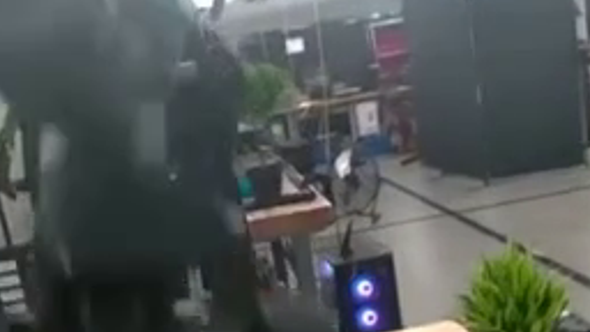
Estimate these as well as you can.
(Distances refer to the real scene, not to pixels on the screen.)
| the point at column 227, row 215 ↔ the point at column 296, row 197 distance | 195 centimeters |
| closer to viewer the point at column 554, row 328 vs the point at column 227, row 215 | the point at column 227, row 215 |
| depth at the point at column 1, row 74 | 26 centimeters |
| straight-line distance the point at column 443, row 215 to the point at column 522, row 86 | 111 centimeters |
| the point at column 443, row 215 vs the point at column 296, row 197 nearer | the point at column 296, row 197 |
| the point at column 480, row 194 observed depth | 539 centimeters |
